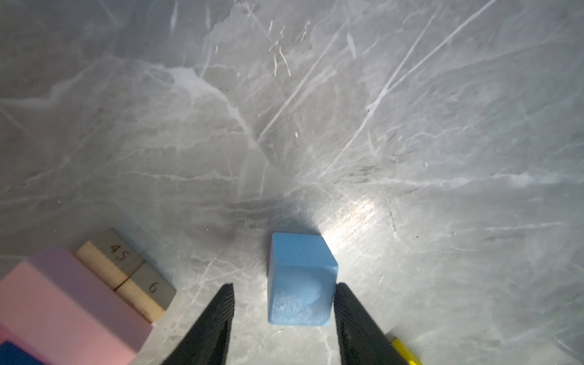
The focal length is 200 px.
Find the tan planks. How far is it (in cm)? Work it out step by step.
Pixel: (126, 274)
Edge pixels: (91, 239), (129, 277)
Span in pixels = sqrt((129 - 91)^2 + (277 - 239)^2) = 54 px
True span ≈ 2.5 cm
Distance = focal length * true span / span in pixels = 200 * 2.5 / 54 = 9.3 cm
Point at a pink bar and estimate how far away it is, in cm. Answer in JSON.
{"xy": [60, 303], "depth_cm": 8.6}
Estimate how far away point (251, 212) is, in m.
0.12
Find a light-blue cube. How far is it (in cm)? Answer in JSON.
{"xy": [300, 281], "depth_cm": 9.1}
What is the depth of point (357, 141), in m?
0.11
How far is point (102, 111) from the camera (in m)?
0.10
